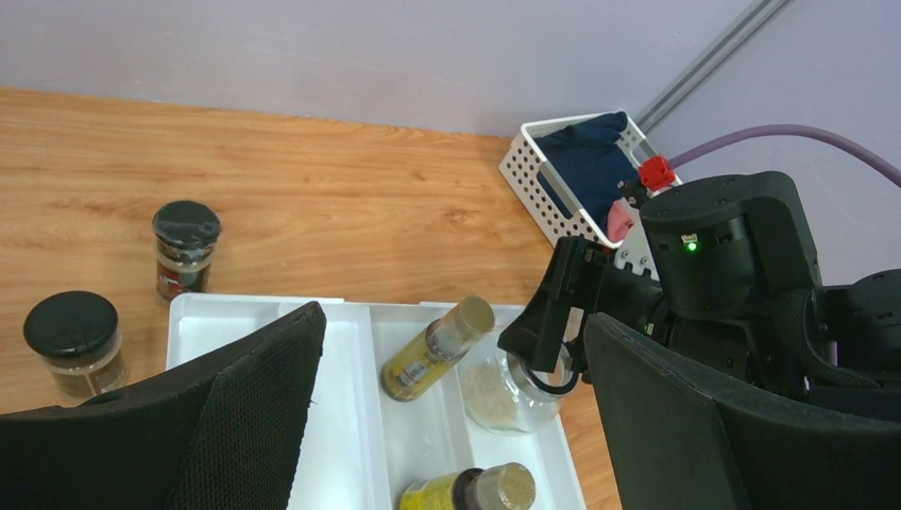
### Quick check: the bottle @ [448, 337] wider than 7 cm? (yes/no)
No.

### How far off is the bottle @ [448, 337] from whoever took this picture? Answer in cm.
Estimated at 33.5 cm.

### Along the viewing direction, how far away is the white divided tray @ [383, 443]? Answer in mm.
Depth: 388 mm.

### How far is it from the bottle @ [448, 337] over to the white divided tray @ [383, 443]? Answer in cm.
approx 12.6 cm

